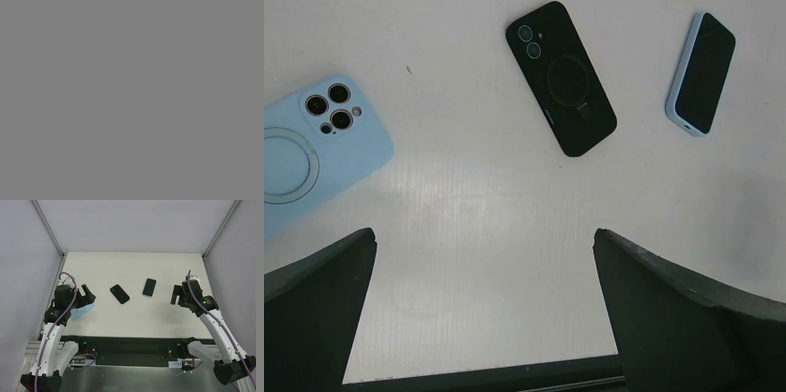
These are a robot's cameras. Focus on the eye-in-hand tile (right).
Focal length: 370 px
The span of the black case located at (561, 77) along its longest direction is 0.146 m.
Depth comparison of the large pale-blue case located at (274, 178) and the table located at (467, 198): the farther is the table.
Looking through the camera, the phone located at (703, 70) is about 0.453 m away.
Measured from the camera, the black case located at (561, 77) is 0.368 m away.
